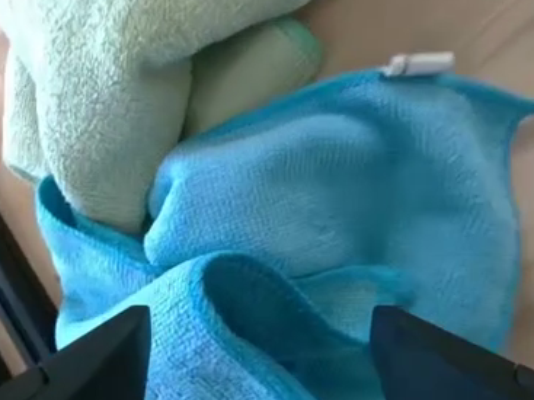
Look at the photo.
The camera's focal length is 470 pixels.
Does the right side of the frame lie nearer to the pale green towel at pixel column 121, row 82 than the left side does?
A: yes B: no
Answer: B
Dragging the pale green towel at pixel column 121, row 82 to the left in the image: away from the centre or toward the centre?
A: away from the centre B: toward the centre
Answer: A
